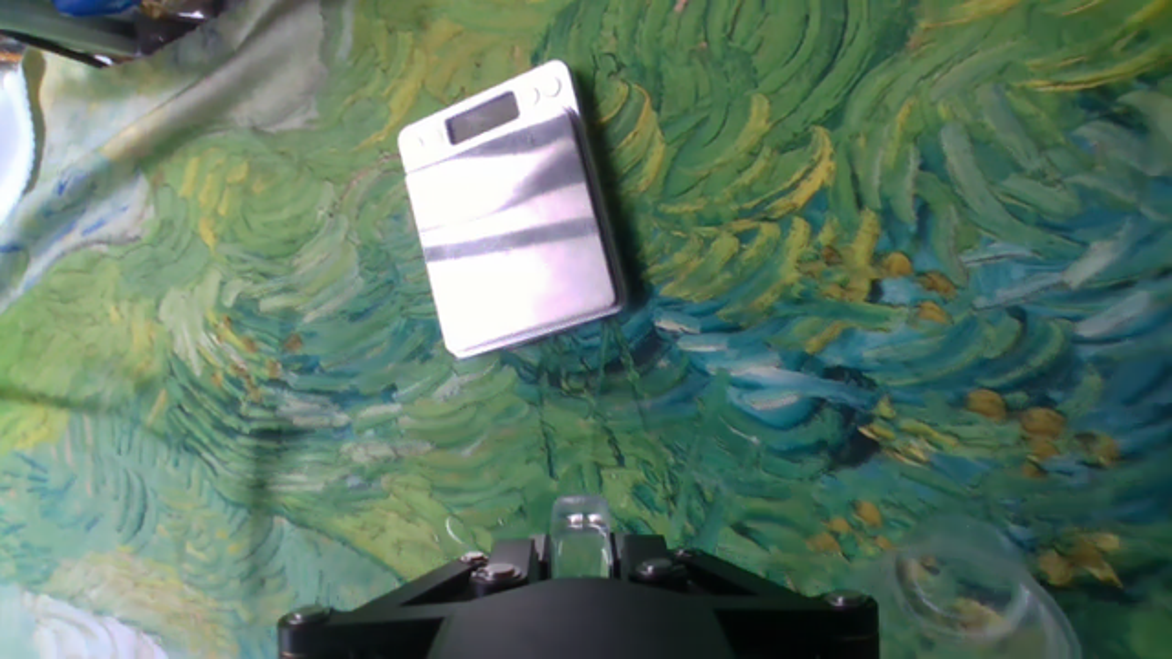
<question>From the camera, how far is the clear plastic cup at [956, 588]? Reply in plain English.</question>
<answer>Roughly 34.1 cm.</answer>
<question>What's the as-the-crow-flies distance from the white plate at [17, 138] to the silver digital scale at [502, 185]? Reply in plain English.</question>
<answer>Just about 40.4 cm.</answer>
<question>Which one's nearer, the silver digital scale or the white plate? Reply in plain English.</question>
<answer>The closer one is the silver digital scale.</answer>
